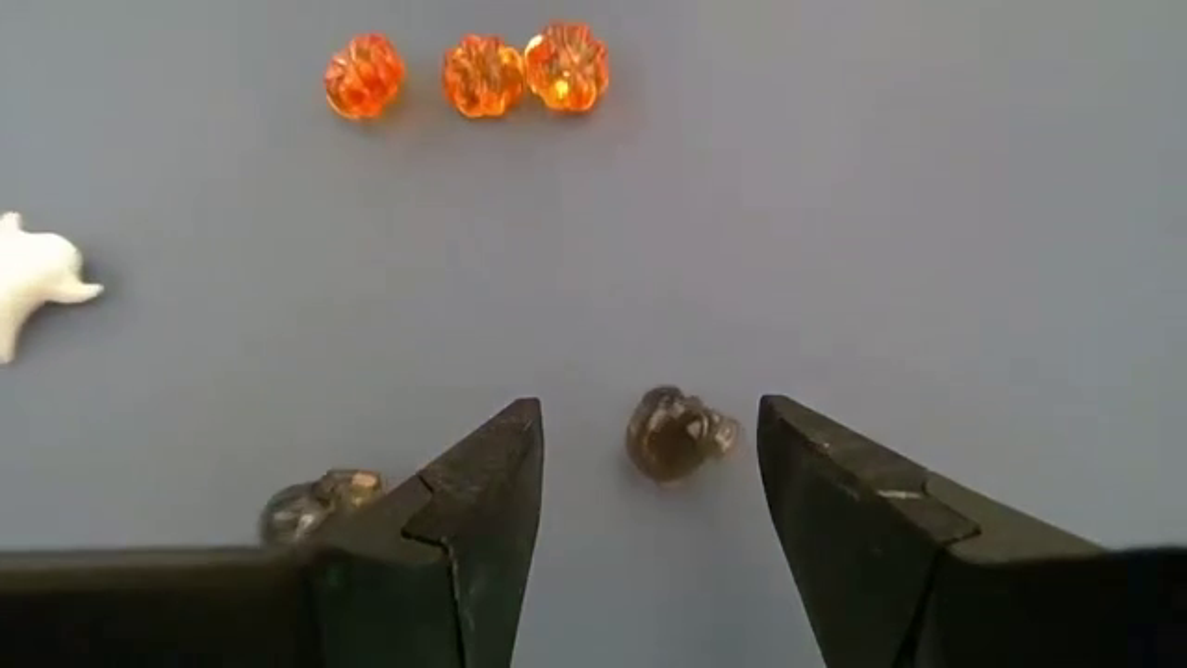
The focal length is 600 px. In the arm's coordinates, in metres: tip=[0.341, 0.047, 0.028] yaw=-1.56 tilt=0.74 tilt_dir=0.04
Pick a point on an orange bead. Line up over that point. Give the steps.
Orange bead: at (364, 71)
Where the gripper would land: (637, 457)
Offset right in the picture ~ -0.070 m
Offset up in the picture ~ 0.101 m
Picture right, in the arm's axes = (cos(yaw), sin(yaw)) = (cos(-1.56), sin(-1.56)) = (0.011, -1.000)
Picture up, in the arm's axes = (-sin(yaw), cos(yaw)) = (1.000, 0.011)
Move = offset right * picture right + offset up * picture up = -0.070 * (0.011, -1.000) + 0.101 * (1.000, 0.011) = (0.100, 0.071) m
Target = tip + move = (0.341, 0.047) + (0.100, 0.071) = (0.441, 0.118) m
Length of the move = sqrt(0.100**2 + 0.071**2) = 0.123 m
Lined up before the move (within 0.02 m)? 0.123 >= 0.02, so no
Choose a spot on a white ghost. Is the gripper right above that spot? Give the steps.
White ghost: at (39, 256)
Where the gripper would land: (637, 457)
Offset right in the picture ~ -0.146 m
Offset up in the picture ~ 0.049 m
Picture right, in the arm's axes = (cos(yaw), sin(yaw)) = (cos(-1.56), sin(-1.56)) = (0.011, -1.000)
Picture up, in the arm's axes = (-sin(yaw), cos(yaw)) = (1.000, 0.011)
Move = offset right * picture right + offset up * picture up = -0.146 * (0.011, -1.000) + 0.049 * (1.000, 0.011) = (0.047, 0.147) m
Target = tip + move = (0.341, 0.047) + (0.047, 0.147) = (0.388, 0.194) m
Length of the move = sqrt(0.047**2 + 0.147**2) = 0.154 m
Lined up (within 0.02 m)? 0.154 >= 0.02, so no
